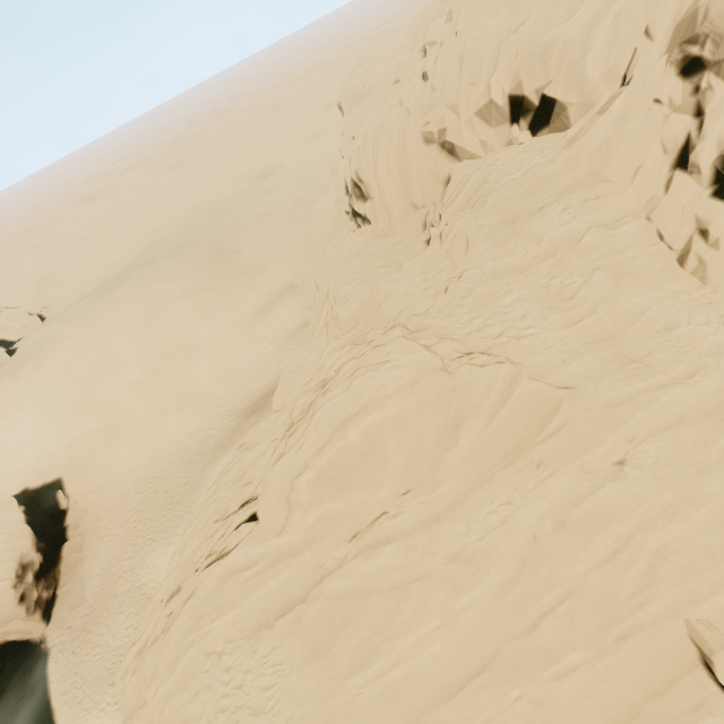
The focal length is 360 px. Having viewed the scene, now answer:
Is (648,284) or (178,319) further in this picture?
(178,319)

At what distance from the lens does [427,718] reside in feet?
36.1

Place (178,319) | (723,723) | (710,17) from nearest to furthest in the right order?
(723,723) → (710,17) → (178,319)

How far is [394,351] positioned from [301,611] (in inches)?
368

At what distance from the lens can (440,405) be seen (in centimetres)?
1173

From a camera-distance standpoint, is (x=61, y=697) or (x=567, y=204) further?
(x=61, y=697)

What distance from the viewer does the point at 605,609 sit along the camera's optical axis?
33.8 ft

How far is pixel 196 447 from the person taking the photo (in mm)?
31062

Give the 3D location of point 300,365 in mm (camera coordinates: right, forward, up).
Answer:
(-3843, 22562, -247)

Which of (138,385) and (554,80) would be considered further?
(138,385)

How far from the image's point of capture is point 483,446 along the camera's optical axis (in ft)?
38.3

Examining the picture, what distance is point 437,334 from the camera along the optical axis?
14148 millimetres

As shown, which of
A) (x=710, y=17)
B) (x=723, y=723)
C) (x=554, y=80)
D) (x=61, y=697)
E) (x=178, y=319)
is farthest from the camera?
(x=178, y=319)

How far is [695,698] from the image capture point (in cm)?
1027

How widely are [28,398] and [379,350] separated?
42.7 metres

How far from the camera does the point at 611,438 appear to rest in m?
10.5

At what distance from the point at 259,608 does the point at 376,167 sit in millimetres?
24228

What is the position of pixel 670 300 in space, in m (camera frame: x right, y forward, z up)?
(11.67, 13.70, 2.33)

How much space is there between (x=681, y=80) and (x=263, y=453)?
24.6m

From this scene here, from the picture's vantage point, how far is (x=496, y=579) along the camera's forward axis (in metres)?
11.2

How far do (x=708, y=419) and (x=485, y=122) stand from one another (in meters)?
17.0

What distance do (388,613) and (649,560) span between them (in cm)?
763

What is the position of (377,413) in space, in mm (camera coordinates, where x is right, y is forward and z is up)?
(479, 11344, -1613)
